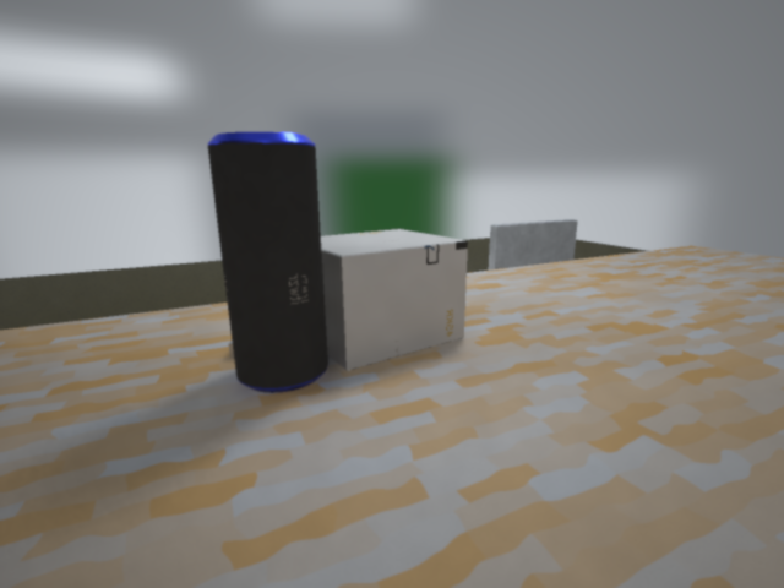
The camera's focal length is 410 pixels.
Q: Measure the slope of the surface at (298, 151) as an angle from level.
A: 90°.
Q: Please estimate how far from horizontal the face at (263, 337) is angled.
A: 90°.
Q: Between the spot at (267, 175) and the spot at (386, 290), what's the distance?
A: 10cm.
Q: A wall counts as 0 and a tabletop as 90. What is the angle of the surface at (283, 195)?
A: 0°.
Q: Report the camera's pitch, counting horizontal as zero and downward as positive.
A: 16°.
